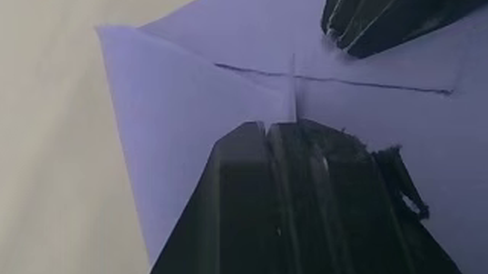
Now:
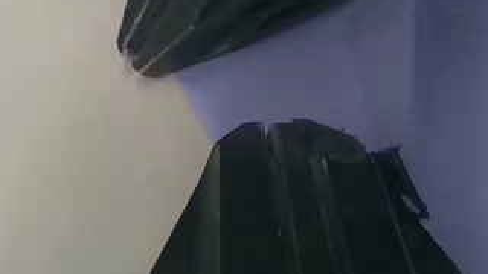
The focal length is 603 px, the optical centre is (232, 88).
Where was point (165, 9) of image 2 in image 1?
moved
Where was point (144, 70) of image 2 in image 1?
moved
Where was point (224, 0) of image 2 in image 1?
moved
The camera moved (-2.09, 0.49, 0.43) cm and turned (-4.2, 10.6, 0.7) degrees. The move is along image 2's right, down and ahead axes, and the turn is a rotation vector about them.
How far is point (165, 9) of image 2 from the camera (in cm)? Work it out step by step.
In image 1: it moved, so can't triangulate
Estimated depth: about 8.8 cm
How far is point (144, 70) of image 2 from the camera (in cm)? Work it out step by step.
In image 1: it moved, so can't triangulate
Estimated depth: about 9.5 cm
